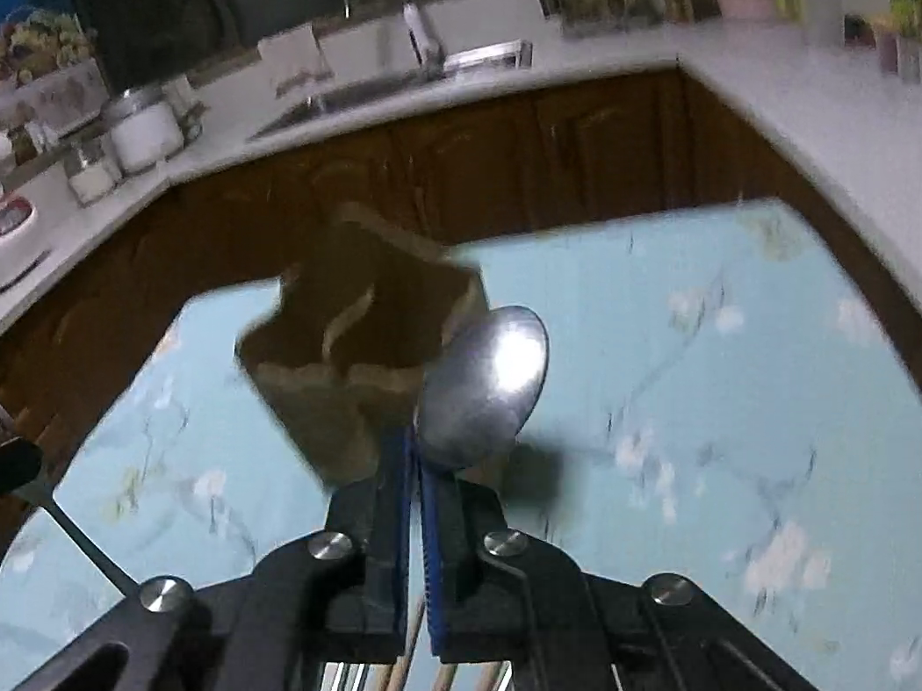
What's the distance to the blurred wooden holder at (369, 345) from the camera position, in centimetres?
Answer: I'd estimate 32.4cm.
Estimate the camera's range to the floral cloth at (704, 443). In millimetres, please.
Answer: Approximately 307mm.
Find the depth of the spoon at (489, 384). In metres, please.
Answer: Close to 0.097m.
